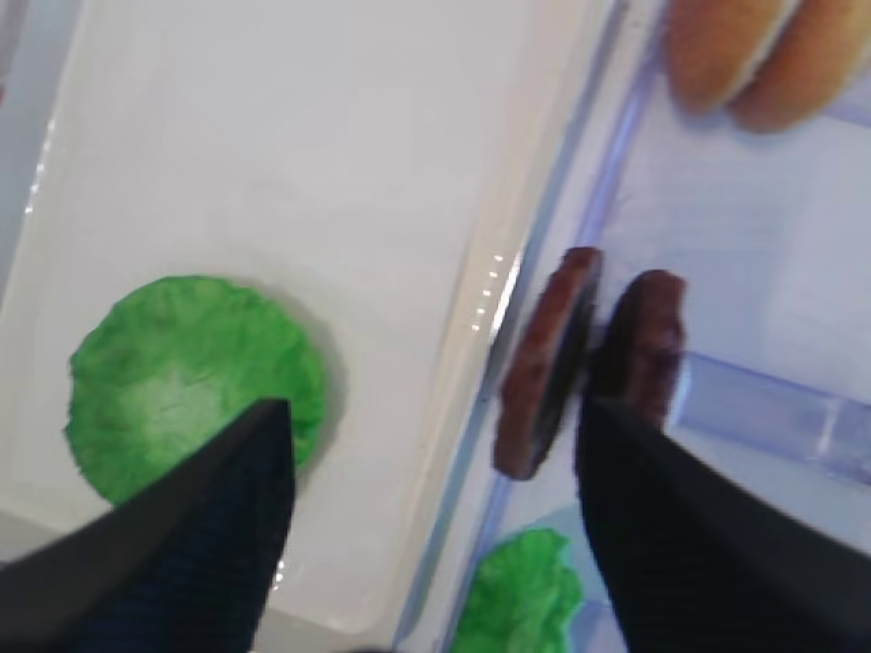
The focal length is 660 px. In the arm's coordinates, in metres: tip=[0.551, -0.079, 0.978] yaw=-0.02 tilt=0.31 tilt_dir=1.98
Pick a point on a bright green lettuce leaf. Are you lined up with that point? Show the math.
Bright green lettuce leaf: at (188, 350)
Spot straight below the gripper: (488, 318)
Offset right in the picture: about -0.139 m
Offset up in the picture: about -0.017 m
Picture right, in the arm's axes = (cos(yaw), sin(yaw)) = (cos(-0.02), sin(-0.02)) = (1.000, -0.020)
Picture up, in the arm's axes = (-sin(yaw), cos(yaw)) = (0.020, 1.000)
Move = offset right * picture right + offset up * picture up = -0.139 * (1.000, -0.020) + (-0.017) * (0.020, 1.000) = (-0.139, -0.014) m
New position = tip + move = (0.551, -0.079) + (-0.139, -0.014) = (0.412, -0.093) m
Length of the move = sqrt((-0.139)^2 + (-0.014)^2) = 0.140 m
Lined up (within 0.02 m)? 0.140 >= 0.02, so no
